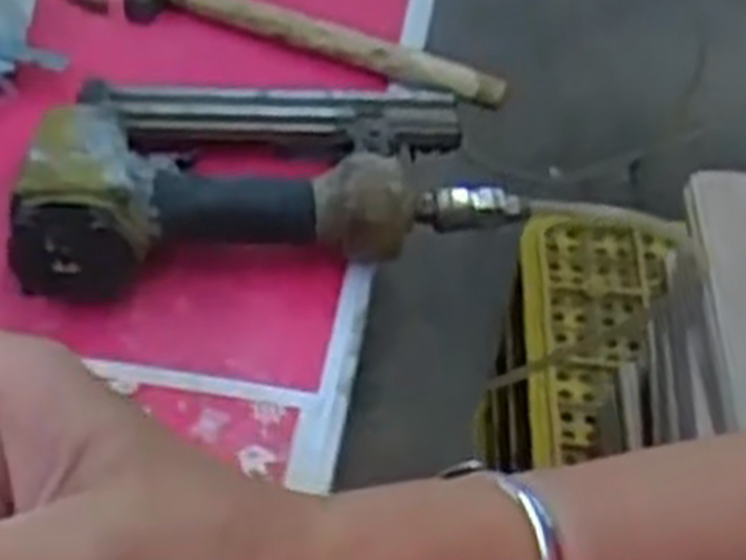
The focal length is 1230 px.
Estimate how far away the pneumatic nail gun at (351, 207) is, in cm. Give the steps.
Edges: (9, 204), (528, 204)
Actual size ≈ 27.3 cm
Apparent size = 528 - 9 = 519 px
Depth = focal length × actual size / apparent size = 1230 × 27.3 / 519 = 64.7 cm
